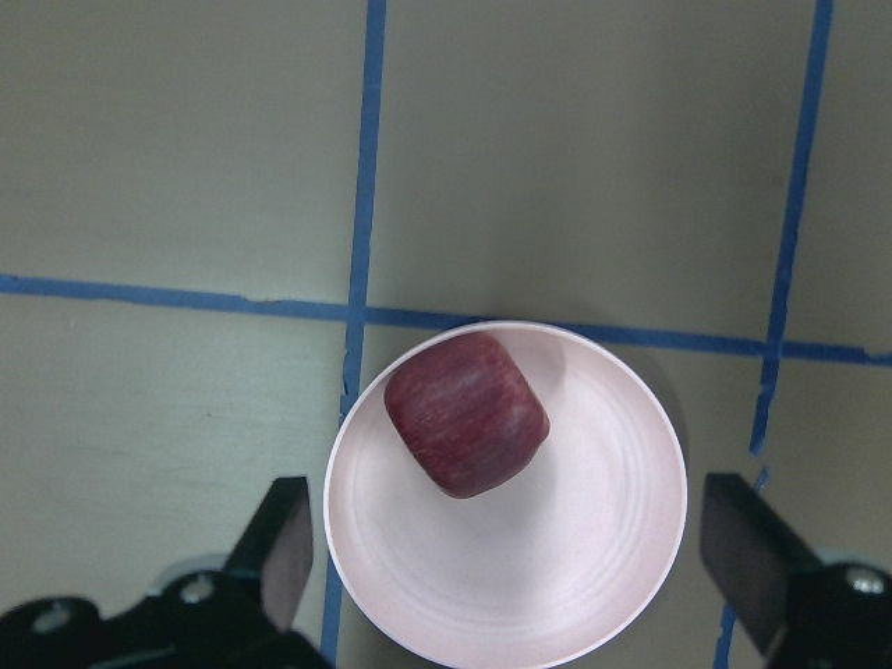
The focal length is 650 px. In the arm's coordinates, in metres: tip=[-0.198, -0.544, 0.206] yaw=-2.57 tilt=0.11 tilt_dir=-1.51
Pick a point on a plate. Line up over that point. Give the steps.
Plate: at (521, 574)
Where the gripper would land: (473, 383)
Offset right in the image ≈ 0.032 m
Offset up in the image ≈ -0.128 m
Image right, in the arm's axes = (cos(yaw), sin(yaw)) = (cos(-2.57), sin(-2.57)) = (-0.841, -0.541)
Image up, in the arm's axes = (-sin(yaw), cos(yaw)) = (0.541, -0.841)
Move = offset right · image right + offset up · image up = 0.032 · (-0.841, -0.541) + (-0.128) · (0.541, -0.841) = (-0.096, 0.090) m
New position = tip + move = (-0.198, -0.544) + (-0.096, 0.090) = (-0.294, -0.454) m
Distance to move = √((-0.096)² + 0.090²) = 0.132 m
Lined up before the move (within 0.02 m)? 0.132 ≥ 0.02, so no
